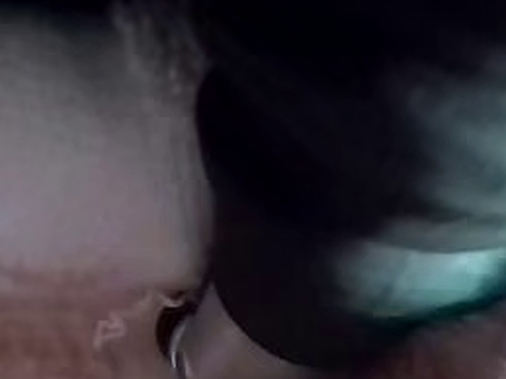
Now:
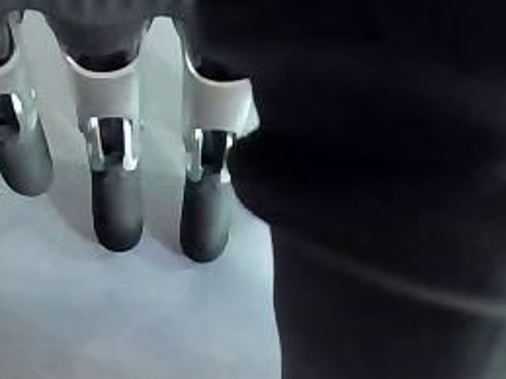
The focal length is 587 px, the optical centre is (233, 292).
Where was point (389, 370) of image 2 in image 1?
on the gripper
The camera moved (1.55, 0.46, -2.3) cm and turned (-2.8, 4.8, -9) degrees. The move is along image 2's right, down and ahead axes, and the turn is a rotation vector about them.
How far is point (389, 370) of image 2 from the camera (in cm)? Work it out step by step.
Same point in image 1: it moves with the camera, so can't triangulate
Depth: about 6.0 cm
